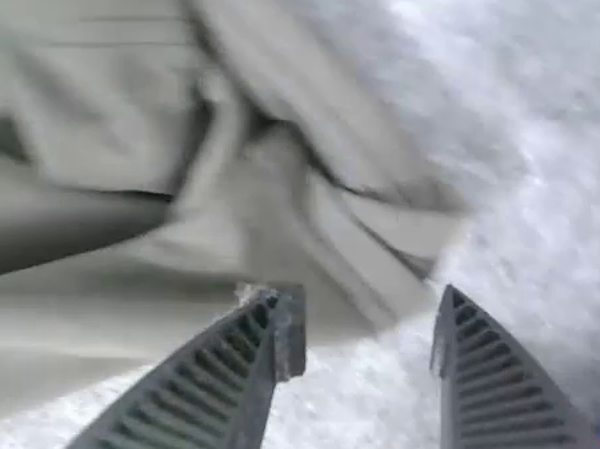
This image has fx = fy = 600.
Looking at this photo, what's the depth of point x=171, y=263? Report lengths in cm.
17.1 centimeters, roughly.
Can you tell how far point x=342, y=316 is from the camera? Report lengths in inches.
Estimated at 7.2 inches.
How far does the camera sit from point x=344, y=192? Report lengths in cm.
17.0 centimeters.
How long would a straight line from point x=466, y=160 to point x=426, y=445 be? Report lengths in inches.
Straight line: 4.6 inches.
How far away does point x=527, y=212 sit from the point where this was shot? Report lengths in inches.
It's roughly 7.5 inches from the lens.
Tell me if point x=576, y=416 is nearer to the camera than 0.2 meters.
yes
